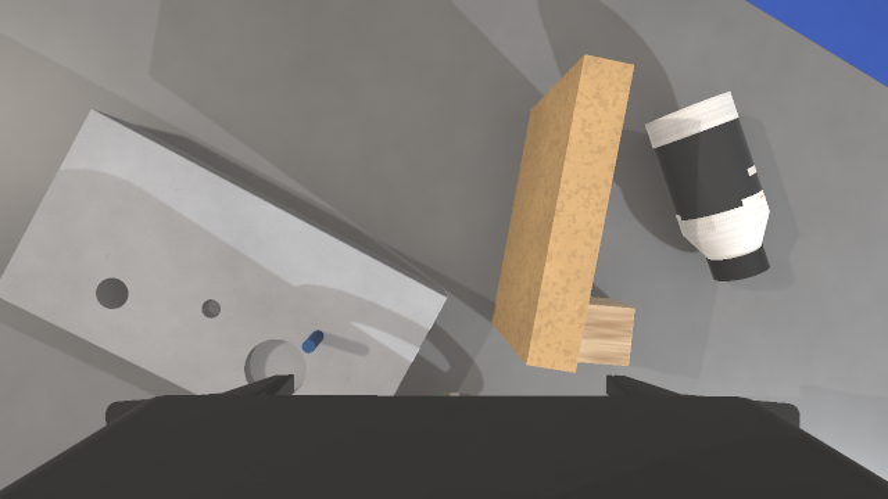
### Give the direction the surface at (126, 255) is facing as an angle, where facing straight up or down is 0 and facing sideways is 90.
0 deg.

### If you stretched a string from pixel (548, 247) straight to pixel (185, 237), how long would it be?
7 in.

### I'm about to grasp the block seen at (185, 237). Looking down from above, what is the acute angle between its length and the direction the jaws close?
29 deg.

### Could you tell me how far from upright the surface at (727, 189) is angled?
74 deg.

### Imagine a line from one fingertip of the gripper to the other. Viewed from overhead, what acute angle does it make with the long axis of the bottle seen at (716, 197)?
70 deg.

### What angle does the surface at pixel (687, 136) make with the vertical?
49 deg.

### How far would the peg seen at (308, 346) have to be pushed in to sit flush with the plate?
1 in.

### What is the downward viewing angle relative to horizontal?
86 deg.

